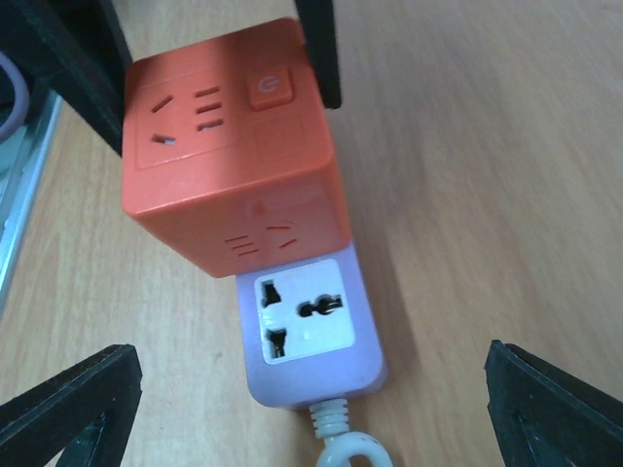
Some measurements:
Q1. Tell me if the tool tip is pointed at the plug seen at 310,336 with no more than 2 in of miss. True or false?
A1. True

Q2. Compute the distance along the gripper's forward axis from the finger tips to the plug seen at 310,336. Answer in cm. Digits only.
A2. 3.7

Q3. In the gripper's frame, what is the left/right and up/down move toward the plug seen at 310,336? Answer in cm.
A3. 0.1 to the left / 2.3 down

